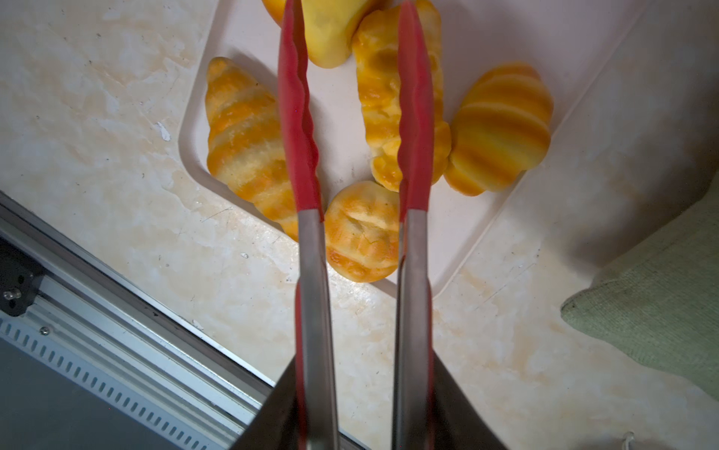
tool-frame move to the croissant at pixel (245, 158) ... 8.4 cm to the left, 4.5 cm up, 11.6 cm forward
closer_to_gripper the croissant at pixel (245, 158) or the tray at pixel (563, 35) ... The croissant
